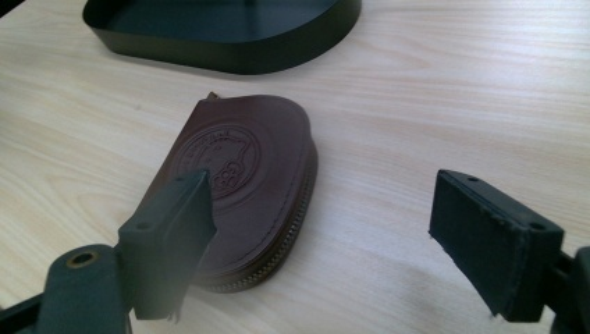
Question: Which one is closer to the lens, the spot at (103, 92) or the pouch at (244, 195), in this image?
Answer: the pouch at (244, 195)

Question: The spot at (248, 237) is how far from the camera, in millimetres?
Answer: 131mm

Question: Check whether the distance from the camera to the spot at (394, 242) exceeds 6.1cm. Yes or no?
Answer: yes

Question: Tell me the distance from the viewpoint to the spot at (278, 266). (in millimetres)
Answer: 149mm

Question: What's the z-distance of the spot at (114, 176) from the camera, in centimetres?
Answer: 21.0cm

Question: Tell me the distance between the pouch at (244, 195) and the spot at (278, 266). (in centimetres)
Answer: 3.9cm

